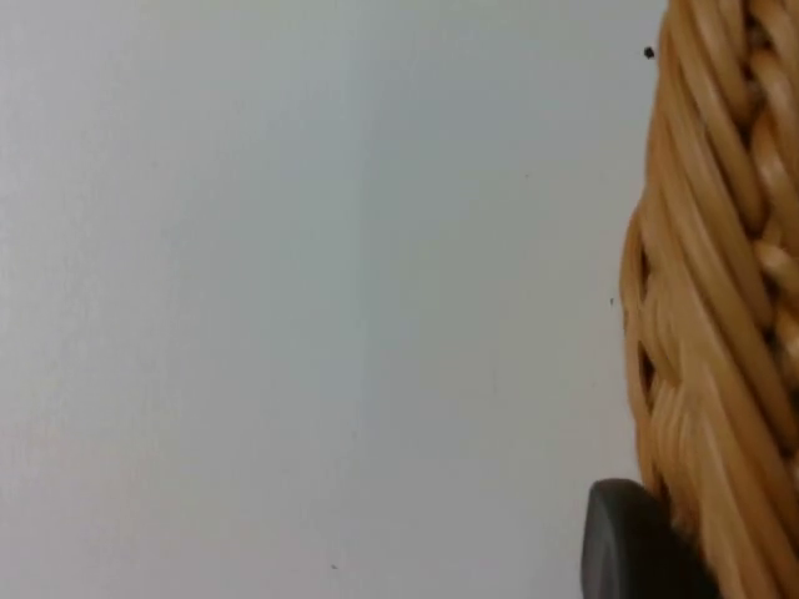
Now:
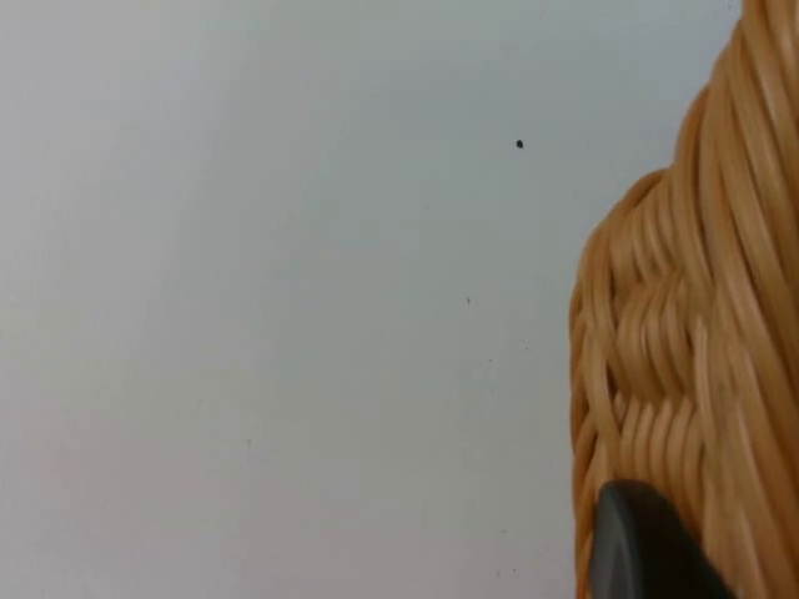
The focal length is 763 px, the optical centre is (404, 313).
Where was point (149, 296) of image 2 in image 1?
[189, 361]
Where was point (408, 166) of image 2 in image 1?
[508, 100]
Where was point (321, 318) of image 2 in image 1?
[424, 343]
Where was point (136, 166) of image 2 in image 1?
[139, 187]
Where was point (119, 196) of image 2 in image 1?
[124, 234]
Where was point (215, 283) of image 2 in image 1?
[273, 325]
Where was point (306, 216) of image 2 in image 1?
[379, 205]
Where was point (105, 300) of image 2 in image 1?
[133, 379]
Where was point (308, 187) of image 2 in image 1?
[375, 163]
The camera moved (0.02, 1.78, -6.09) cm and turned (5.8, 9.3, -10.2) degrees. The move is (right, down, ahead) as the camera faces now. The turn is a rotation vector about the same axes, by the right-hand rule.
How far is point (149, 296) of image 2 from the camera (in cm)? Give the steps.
In image 1: (189, 361)
Lens distortion: small
With the camera's turn undone = (189, 361) rotated by (-5.8, -9.3, 10.2) degrees = (33, 391)
Shift in x = 33 - 149 = -116 px
Pixels from centre = 33 - 404 = -371 px
Depth = (focal length * move right - pixels from centre * move ahead) / shift = (763 * 0.02 - (-371) * (-6.09)) / (-116) = (15.26 - 2259.39) / (-116) = -2244.13 / (-116) = 19.3 cm
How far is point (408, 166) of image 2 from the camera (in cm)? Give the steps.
In image 1: (508, 100)
Lens distortion: small
With the camera's turn undone = (508, 100) rotated by (-5.8, -9.3, 10.2) degrees = (411, 193)
Shift in y = 193 - 166 = 27 px
Pixels from centre = 193 - 313 = -120 px
Depth = (focal length * move down - pixels from centre * move ahead) / shift = (763 * 1.78 - (-120) * (-6.09)) / 27 = (1358.14 - 730.8) / 27 = 627.34 / 27 = 23.2 cm
